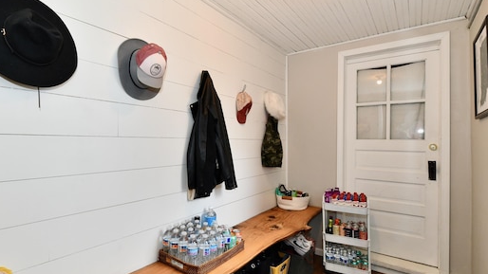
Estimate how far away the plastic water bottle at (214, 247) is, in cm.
149.7
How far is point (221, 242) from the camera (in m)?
1.54
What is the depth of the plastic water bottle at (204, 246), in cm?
145.5
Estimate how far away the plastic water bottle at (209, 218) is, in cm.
175.0
